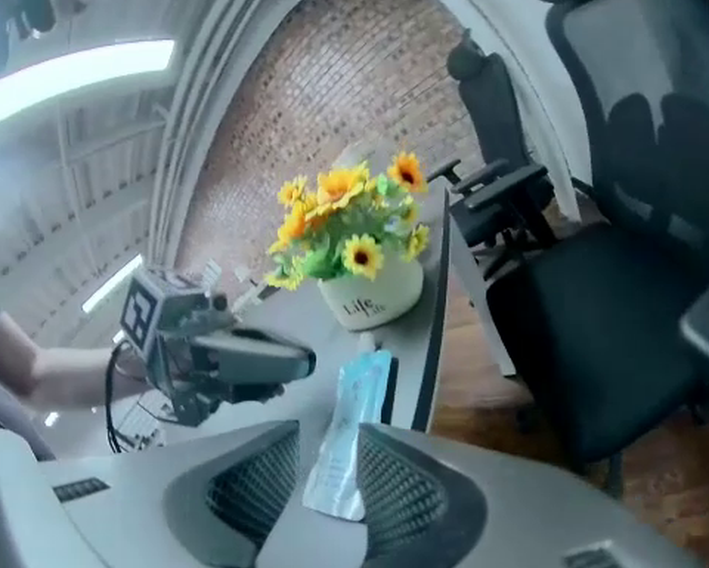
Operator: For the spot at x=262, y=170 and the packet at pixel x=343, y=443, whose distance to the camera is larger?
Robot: the spot at x=262, y=170
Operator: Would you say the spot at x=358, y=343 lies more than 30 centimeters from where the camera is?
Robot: no
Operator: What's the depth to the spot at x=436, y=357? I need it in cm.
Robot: 19.1 centimeters
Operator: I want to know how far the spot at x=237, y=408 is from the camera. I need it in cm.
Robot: 33.1 centimeters
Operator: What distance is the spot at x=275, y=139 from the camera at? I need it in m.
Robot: 1.862 meters
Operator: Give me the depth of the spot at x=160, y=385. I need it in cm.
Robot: 15.2 centimeters
